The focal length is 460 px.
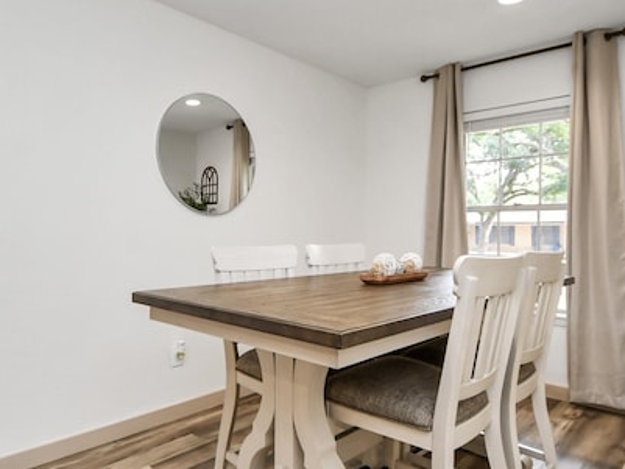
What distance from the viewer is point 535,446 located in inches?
92.2

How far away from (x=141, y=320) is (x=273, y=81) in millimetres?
1856

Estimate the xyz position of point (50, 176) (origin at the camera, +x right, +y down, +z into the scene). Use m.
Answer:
(-1.24, -0.27, 2.15)

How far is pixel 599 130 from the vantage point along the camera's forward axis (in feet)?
9.45

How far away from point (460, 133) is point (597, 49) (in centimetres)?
96

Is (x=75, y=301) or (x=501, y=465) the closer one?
(x=501, y=465)

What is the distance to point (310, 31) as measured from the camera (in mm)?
2966

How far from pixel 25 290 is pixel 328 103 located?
101 inches

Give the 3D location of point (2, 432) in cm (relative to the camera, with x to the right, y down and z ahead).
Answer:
(-135, 86, 198)

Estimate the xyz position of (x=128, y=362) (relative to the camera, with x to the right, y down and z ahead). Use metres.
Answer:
(-0.98, 0.68, 2.44)

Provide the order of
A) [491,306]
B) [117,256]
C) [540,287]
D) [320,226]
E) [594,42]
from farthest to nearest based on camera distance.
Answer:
1. [320,226]
2. [594,42]
3. [117,256]
4. [540,287]
5. [491,306]

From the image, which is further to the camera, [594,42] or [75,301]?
[594,42]

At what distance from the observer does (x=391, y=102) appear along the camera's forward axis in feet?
13.1

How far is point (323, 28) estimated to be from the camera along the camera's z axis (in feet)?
9.58

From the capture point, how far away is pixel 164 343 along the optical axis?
8.55 feet

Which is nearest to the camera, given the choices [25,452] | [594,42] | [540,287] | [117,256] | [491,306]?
[491,306]

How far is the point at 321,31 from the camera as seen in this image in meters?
2.97

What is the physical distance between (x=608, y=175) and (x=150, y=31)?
281 centimetres

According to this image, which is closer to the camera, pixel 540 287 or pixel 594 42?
pixel 540 287

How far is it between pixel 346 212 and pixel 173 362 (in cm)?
193

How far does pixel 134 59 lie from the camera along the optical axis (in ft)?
8.08

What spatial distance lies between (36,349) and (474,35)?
307 cm

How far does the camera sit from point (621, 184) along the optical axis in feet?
9.28
